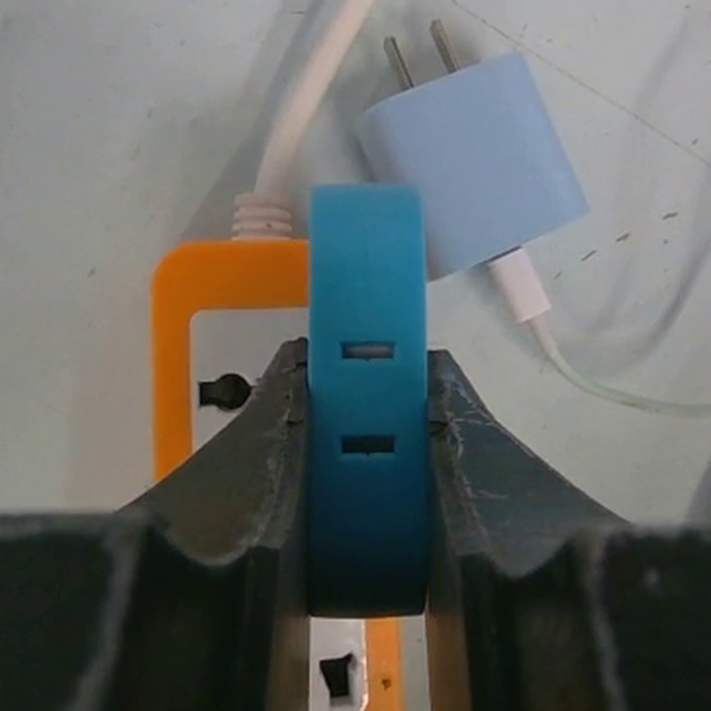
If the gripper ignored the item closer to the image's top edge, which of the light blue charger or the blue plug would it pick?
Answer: the blue plug
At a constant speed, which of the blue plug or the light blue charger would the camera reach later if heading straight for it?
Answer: the light blue charger
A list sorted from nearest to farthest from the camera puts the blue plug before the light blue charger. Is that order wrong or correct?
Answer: correct
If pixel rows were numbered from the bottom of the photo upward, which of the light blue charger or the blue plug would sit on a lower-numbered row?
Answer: the blue plug
